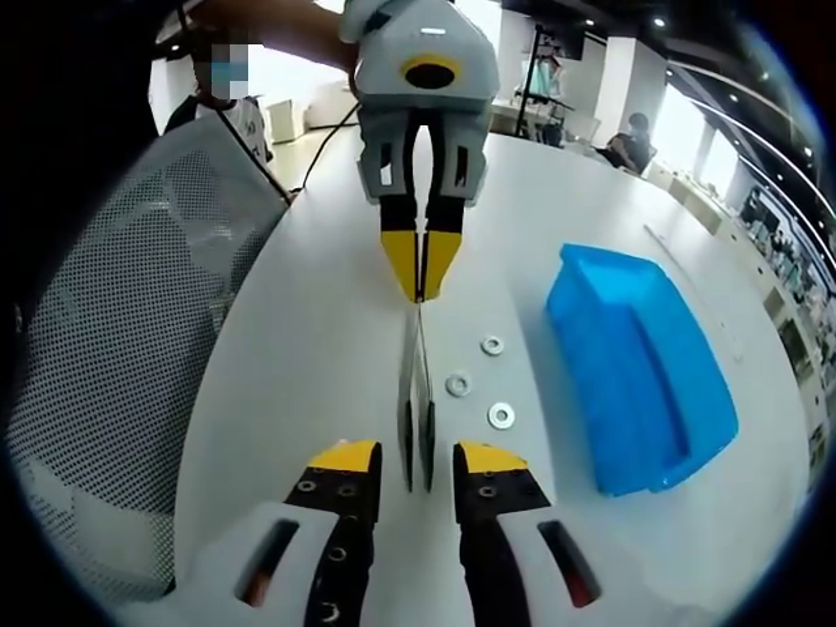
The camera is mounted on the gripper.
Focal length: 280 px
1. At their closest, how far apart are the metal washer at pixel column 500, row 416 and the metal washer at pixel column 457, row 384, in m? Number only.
0.016
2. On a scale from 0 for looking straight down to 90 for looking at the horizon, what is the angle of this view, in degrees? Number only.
41
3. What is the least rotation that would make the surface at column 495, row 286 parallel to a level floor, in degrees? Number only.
0
